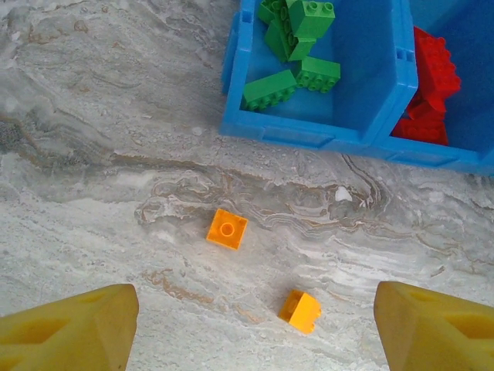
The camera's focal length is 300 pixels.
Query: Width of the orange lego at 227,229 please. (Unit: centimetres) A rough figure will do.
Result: 3 centimetres.
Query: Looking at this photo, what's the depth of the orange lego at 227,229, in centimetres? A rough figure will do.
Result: 29 centimetres.
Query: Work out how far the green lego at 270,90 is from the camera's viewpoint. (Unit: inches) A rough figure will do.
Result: 13 inches.
